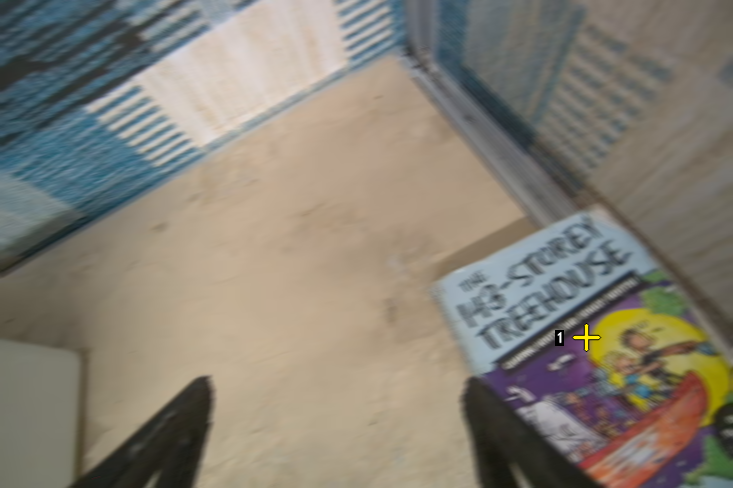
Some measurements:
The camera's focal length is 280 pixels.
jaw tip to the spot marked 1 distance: 18.2 cm
